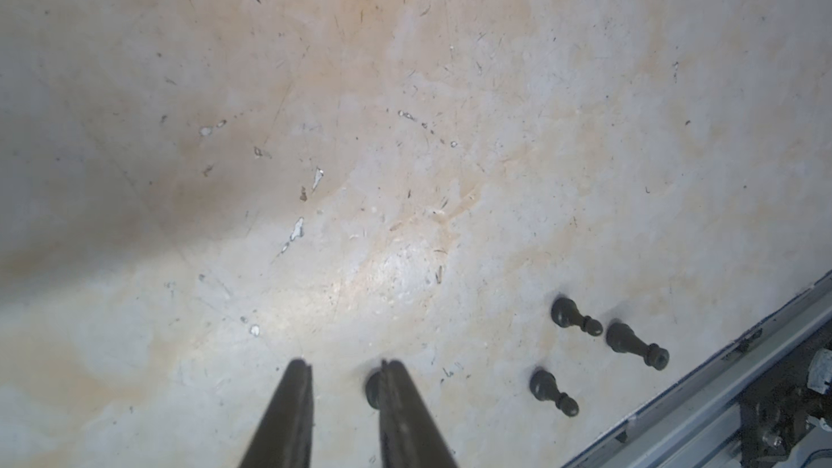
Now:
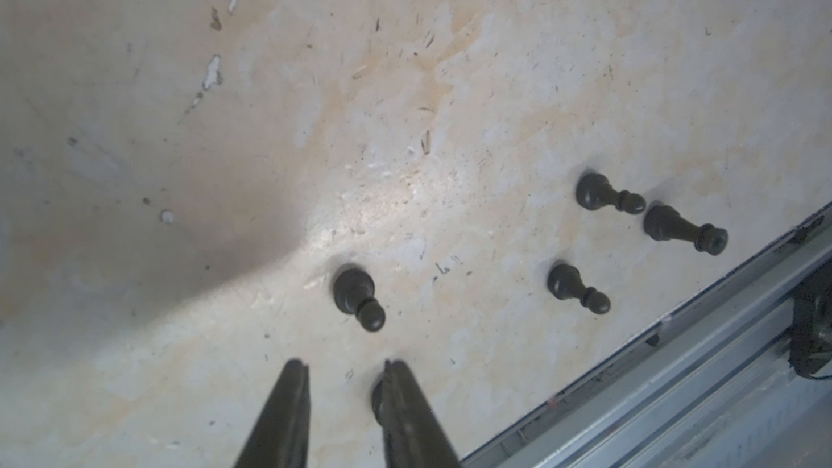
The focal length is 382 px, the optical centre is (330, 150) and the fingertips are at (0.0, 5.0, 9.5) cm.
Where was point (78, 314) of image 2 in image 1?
[184, 404]
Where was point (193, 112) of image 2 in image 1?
[281, 255]
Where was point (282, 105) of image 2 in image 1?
[341, 250]
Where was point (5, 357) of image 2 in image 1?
[130, 436]
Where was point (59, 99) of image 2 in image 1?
[198, 248]
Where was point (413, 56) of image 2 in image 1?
[432, 214]
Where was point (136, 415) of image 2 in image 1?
out of view
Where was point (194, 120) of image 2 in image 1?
[281, 261]
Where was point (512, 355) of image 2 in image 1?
[501, 448]
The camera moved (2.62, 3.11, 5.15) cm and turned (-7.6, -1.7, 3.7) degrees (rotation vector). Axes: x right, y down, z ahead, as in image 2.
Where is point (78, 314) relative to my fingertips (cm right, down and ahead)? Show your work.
In image 1: (184, 404)
Lens distortion: small
With the camera's turn undone = (184, 404) rotated by (7.6, 1.7, -3.7) degrees = (221, 342)
Disparity in x = 221 - 78 = 143 px
Pixels from centre = 221 - 330 = -109 px
Depth = (focal length * move right - pixels from centre * move ahead) / disparity = (382 * 2.62 - (-109) * 5.15) / 143 = (1000.84 - (-561.35)) / 143 = 1562.19 / 143 = 10.9 cm
Right of the camera: about -7.2 cm
Down from the camera: about 4.4 cm
Offset = (right, down, depth) - fingertips = (-7.2, 4.4, 10.9) - (0.0, 5.0, 9.5) = (-7.2, -0.6, 1.4) cm
If I closed now, would that point be between the fingertips? no
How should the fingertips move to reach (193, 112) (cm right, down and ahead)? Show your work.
In image 1: (281, 255)
Lens distortion: small
With the camera's turn undone = (281, 255) rotated by (7.6, 1.7, -3.7) degrees = (299, 204)
Disparity in x = 299 - 193 = 106 px
Pixels from centre = 299 - 330 = -31 px
Depth = (focal length * move right - pixels from centre * move ahead) / disparity = (382 * 2.62 - (-31) * 5.15) / 106 = (1000.84 - (-159.65)) / 106 = 1160.49 / 106 = 10.9 cm
Right of the camera = (x - centre x) * depth / focal length = (193 - 330) * 10.9 / 382 = -3.9 cm
Down from the camera = (y - centre y) * depth / focal length = (112 - 150) * 10.9 / 382 = -1.1 cm
Offset = (right, down, depth) - fingertips = (-3.9, -1.1, 10.9) - (0.0, 5.0, 9.5) = (-3.9, -6.1, 1.4) cm
If I closed now, would that point be between the fingertips? no
